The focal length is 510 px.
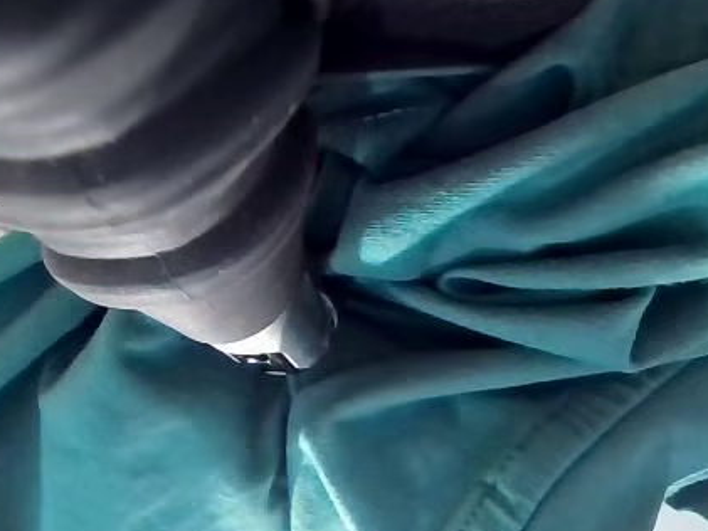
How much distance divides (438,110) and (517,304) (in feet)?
0.119

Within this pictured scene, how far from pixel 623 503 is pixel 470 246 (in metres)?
0.056

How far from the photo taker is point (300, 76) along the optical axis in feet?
0.210

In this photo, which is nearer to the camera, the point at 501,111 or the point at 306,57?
the point at 306,57

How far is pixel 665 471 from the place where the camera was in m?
0.099

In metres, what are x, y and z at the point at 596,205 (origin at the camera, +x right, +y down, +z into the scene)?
(0.037, -0.009, 0.087)

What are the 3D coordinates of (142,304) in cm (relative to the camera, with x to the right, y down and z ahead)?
(-3.0, 0.6, 7.0)

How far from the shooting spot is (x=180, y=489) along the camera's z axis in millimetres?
101

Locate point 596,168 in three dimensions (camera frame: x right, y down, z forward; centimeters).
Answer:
(3.7, -1.4, 8.7)

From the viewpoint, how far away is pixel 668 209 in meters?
0.087

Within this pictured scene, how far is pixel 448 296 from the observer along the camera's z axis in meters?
0.095

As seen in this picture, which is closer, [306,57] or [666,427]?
[306,57]

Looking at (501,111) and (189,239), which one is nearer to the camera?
(189,239)

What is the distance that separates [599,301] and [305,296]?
0.164 feet

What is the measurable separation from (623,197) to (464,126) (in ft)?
0.087

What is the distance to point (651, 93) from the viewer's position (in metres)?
0.086

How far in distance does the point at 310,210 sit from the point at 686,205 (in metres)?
0.059

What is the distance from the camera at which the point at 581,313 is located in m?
0.092

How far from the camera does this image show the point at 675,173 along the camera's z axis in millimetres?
85

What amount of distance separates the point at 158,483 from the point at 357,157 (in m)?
0.078

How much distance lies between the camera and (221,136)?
0.194 ft
